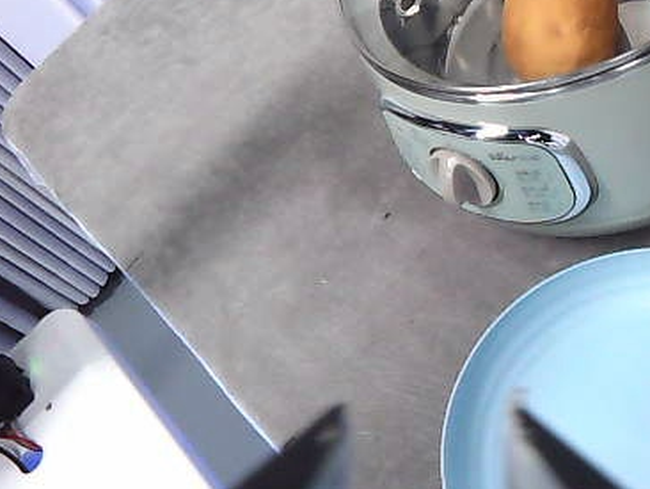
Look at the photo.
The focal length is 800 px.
the steamer located at [627, 111] distance from lens = 34.1 centimetres
est. distance the spot at pixel [327, 450] to the steamer located at [627, 111] = 28.0 centimetres
the spot at pixel [196, 233] depth beyond the spot at pixel [608, 134] = 25.8 centimetres
the spot at pixel [581, 301] depth from viewpoint = 41.1 centimetres
3D distance between the spot at pixel [324, 272] and the spot at pixel [189, 70] = 28.4 centimetres
the spot at pixel [189, 70]-the spot at pixel [324, 272] closer to camera = the spot at pixel [324, 272]
proximity winner the spot at pixel [25, 440] vs the spot at pixel [327, 450] = the spot at pixel [327, 450]
